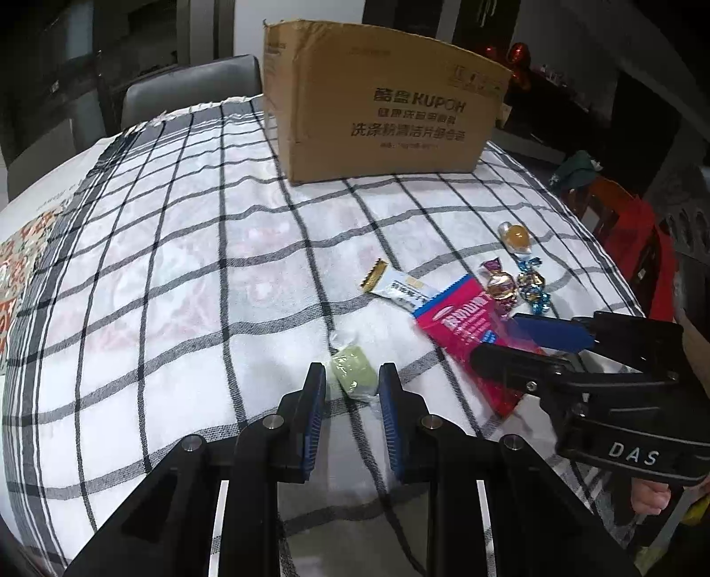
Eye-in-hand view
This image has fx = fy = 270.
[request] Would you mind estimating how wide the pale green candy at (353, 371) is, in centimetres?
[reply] 1.7 cm.
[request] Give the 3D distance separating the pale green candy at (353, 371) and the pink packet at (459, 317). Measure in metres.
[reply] 0.067 m.
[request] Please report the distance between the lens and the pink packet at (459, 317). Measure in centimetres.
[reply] 14.6 cm.
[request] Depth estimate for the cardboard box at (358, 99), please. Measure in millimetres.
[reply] 174 mm.
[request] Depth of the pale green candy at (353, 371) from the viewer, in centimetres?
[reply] 12.9 cm.
